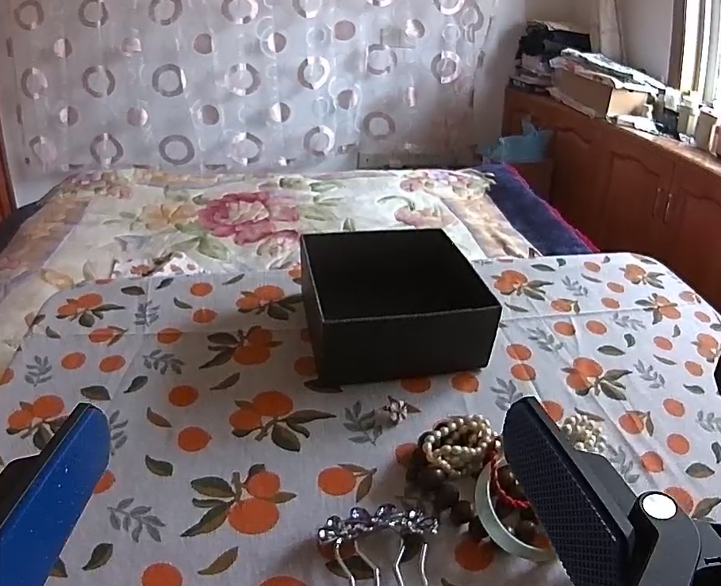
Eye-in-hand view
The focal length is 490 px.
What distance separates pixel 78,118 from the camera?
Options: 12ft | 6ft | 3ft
6ft
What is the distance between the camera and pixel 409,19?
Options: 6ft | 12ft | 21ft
6ft
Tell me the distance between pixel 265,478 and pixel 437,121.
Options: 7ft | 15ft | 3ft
7ft
